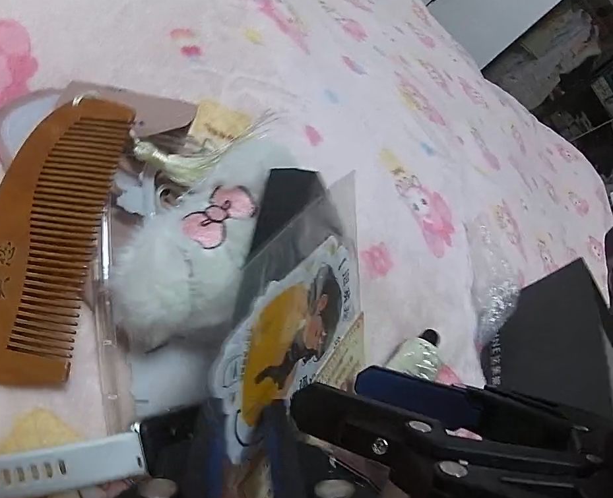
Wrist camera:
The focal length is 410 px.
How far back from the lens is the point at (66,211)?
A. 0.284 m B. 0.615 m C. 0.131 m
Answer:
C
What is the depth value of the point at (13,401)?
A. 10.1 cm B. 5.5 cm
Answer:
A
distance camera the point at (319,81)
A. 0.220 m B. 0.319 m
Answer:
B
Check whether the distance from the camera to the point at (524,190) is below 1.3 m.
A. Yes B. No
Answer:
A
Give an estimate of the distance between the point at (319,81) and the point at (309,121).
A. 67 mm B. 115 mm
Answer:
A
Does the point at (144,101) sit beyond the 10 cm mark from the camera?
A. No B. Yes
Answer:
B
